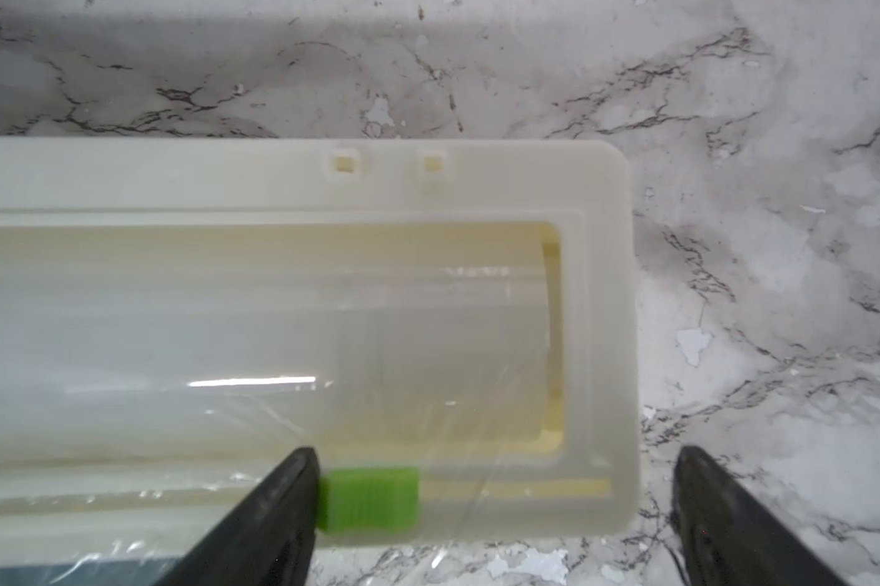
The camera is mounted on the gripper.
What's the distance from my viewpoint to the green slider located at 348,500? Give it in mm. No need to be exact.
97 mm
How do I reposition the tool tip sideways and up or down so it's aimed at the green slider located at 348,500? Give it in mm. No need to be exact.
left: 32 mm; down: 6 mm
